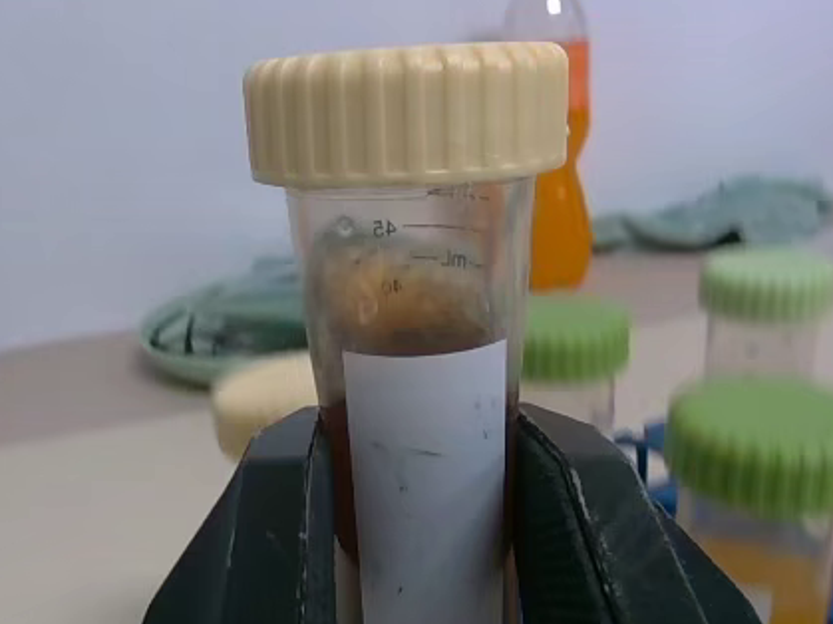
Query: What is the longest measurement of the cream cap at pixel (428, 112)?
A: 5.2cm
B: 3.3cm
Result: B
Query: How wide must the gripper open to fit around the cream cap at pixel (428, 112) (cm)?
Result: 1.2cm
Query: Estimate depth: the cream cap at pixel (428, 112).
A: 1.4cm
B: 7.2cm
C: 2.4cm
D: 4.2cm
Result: B
